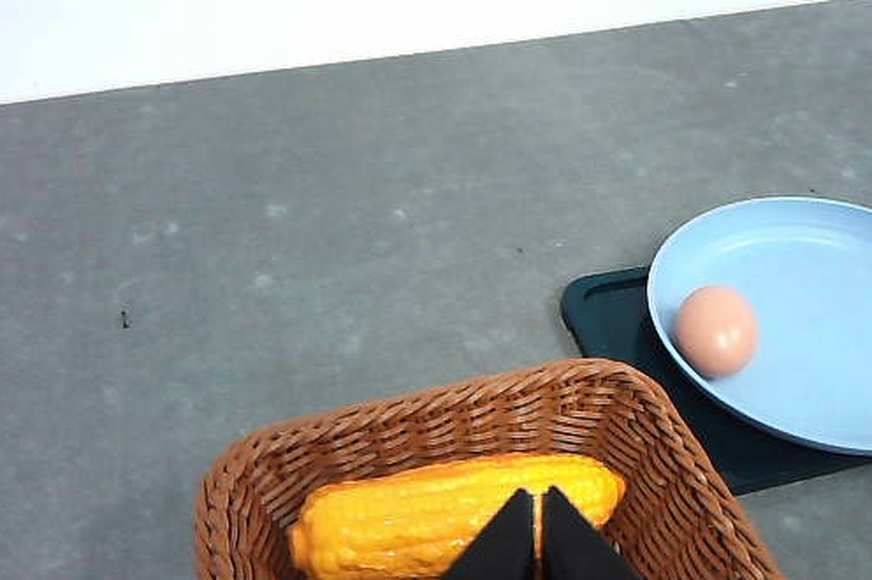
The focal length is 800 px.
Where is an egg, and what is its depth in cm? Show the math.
Location: (714, 324)
Edge pixels: (715, 285), (715, 375)
Span in pixels = 375 - 285 = 90 px
Actual span ≈ 5.2 cm
Distance = focal length * actual span / span in pixels = 800 * 5.2 / 90 = 46.2 cm
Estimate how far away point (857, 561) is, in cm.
37.5
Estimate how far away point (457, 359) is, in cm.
45.5
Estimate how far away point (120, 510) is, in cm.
37.5
